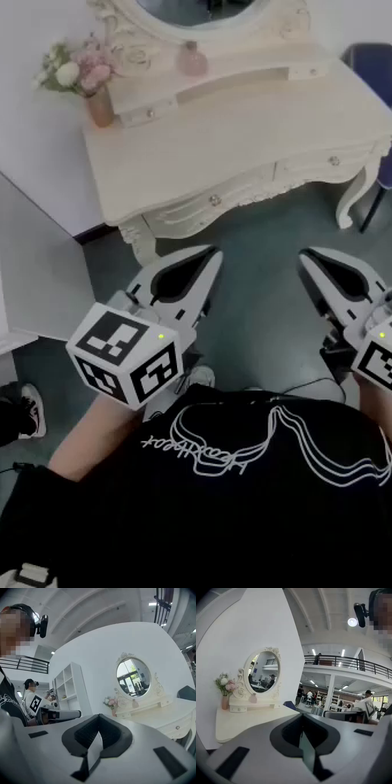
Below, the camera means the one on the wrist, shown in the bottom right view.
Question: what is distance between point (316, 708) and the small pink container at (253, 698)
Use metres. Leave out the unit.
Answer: 2.96

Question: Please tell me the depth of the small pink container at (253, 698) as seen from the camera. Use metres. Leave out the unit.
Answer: 0.62

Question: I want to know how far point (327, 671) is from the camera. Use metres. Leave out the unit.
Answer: 2.94

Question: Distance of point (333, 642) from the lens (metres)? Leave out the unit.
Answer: 3.38

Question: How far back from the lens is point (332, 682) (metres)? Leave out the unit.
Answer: 2.61

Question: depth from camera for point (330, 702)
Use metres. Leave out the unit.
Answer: 2.49

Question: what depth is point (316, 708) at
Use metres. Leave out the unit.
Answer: 2.82

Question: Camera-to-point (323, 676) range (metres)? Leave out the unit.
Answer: 3.59

